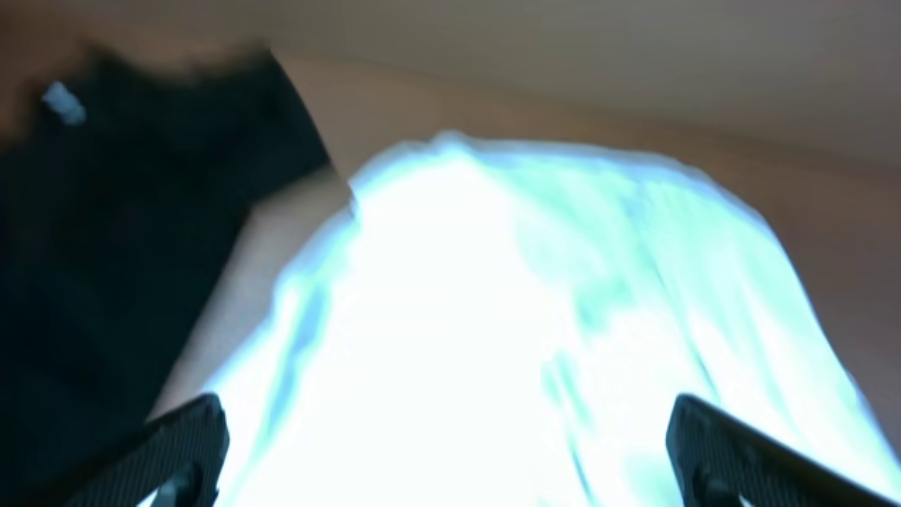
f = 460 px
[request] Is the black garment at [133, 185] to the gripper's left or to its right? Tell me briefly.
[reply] Left, judging by the image.
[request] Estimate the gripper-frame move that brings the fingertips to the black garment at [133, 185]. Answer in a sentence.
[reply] It's 8.8 inches to the left, 1.0 inches down and 9.4 inches forward in the gripper's frame.
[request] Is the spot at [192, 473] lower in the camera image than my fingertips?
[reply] Yes.
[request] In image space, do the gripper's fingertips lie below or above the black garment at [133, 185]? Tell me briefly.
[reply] In the photo, the gripper's fingertips are below the black garment at [133, 185].
